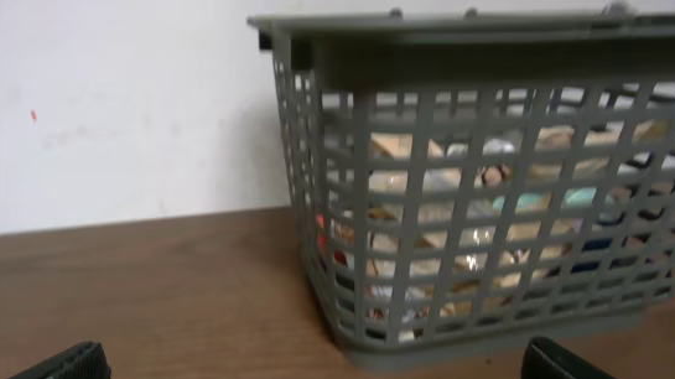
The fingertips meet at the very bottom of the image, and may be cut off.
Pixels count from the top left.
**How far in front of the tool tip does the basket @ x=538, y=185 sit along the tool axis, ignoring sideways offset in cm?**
I'd say 17.2 centimeters.

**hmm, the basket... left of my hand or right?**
Right for the basket.

